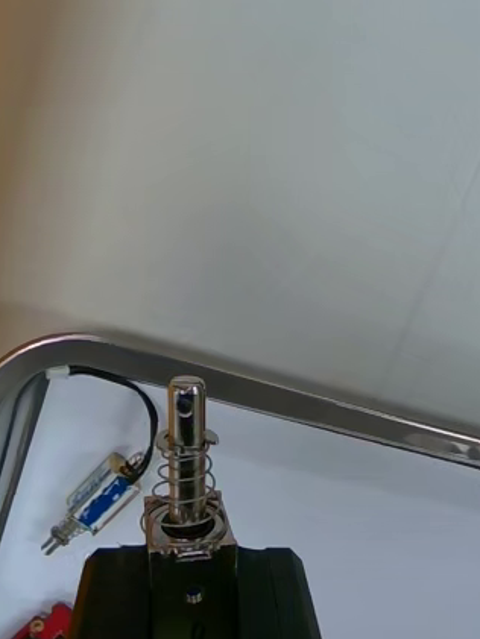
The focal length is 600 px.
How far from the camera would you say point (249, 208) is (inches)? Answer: Approx. 9 inches
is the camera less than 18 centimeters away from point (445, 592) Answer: No
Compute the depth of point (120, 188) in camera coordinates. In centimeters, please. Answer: Approx. 23 centimeters
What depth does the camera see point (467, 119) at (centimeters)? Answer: Approx. 25 centimeters
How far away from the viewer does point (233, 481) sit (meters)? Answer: Approx. 0.27 meters
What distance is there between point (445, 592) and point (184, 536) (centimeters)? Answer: Approx. 27 centimeters
